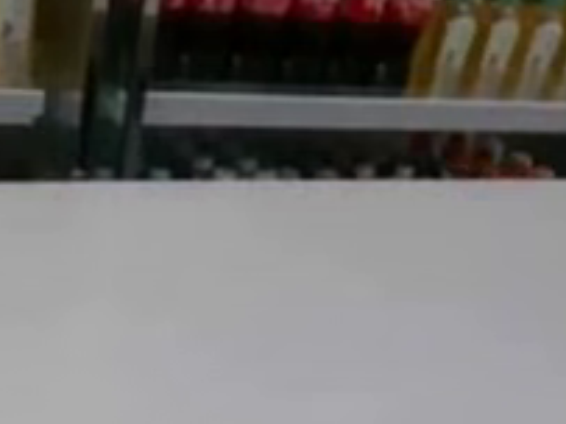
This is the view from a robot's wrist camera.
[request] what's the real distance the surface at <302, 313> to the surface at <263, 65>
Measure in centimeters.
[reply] Just about 79.4 centimeters.
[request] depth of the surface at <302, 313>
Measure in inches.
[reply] Around 18.3 inches.
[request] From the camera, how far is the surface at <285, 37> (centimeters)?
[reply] Roughly 122.1 centimeters from the viewpoint.
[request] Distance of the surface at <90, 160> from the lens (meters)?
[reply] Around 1.007 meters.
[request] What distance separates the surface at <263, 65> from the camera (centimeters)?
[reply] Depth: 122.2 centimeters.
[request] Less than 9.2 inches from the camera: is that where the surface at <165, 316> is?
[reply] no
